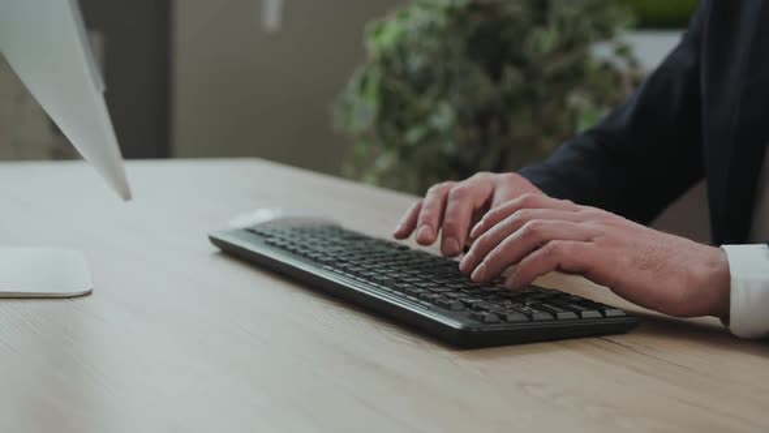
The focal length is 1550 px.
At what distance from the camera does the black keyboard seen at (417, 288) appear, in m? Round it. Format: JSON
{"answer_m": 1.2}
